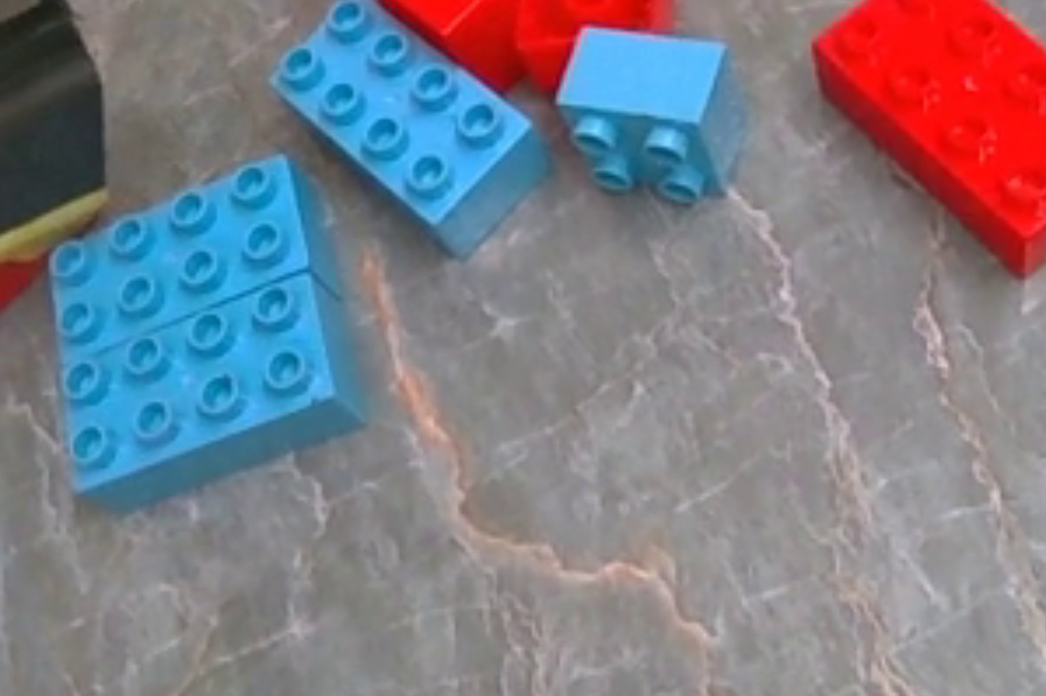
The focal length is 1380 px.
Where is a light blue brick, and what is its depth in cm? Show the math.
Pixel: (428, 134)
Endpoints: (365, 171), (458, 70)
Size in pixels = sqrt((458 - 365)^2 + (171 - 70)^2) = 137 px
Actual size: about 3.0 cm
Distance = focal length * actual size / size in pixels = 1380 * 3.0 / 137 = 30.2 cm
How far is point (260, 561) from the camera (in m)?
0.30
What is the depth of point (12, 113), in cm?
27.8
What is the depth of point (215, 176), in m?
0.35
